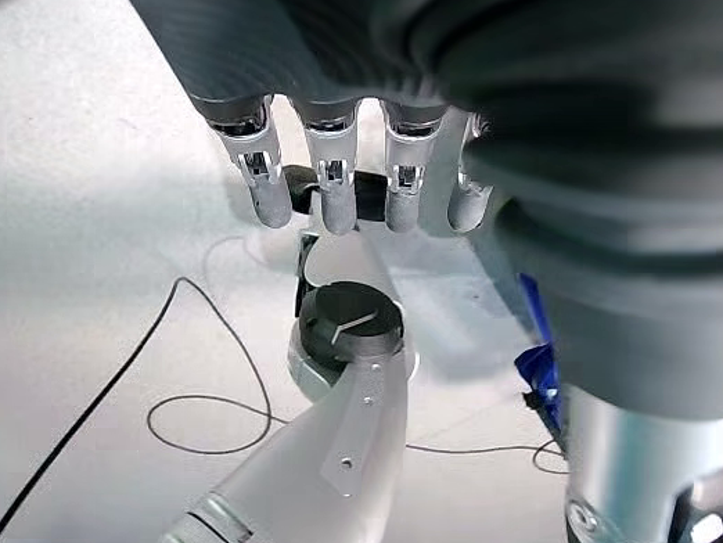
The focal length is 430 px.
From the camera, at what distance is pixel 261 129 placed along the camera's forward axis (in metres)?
0.150

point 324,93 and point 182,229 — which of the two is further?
point 182,229

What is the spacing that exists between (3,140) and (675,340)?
0.909 metres

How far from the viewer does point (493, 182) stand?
63 mm

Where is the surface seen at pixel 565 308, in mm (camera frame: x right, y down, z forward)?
(31, 6, 65)

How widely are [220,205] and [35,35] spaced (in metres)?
0.322

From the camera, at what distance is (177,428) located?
937 mm

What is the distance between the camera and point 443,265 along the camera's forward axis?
33.18 inches

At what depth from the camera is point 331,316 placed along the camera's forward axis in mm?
389

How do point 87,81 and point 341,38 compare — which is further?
point 87,81

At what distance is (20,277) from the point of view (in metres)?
0.818

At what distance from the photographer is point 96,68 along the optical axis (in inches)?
26.45

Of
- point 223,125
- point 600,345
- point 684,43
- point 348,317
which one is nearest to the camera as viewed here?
point 684,43

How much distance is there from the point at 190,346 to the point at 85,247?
25.5cm

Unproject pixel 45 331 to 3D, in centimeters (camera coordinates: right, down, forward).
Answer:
(-61.9, 12.1, 85.9)

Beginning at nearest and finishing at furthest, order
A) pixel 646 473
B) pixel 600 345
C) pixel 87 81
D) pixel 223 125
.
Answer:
pixel 600 345
pixel 646 473
pixel 223 125
pixel 87 81

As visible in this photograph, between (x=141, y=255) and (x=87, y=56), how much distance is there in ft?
1.028

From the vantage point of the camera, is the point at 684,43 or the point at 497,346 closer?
the point at 684,43

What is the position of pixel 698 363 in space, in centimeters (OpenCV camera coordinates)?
(4.9, 1.3, 6.1)

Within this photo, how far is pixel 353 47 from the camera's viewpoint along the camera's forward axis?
7.3cm

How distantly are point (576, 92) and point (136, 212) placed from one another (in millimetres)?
841

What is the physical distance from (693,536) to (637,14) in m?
0.135

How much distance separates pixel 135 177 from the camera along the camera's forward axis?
2.465ft
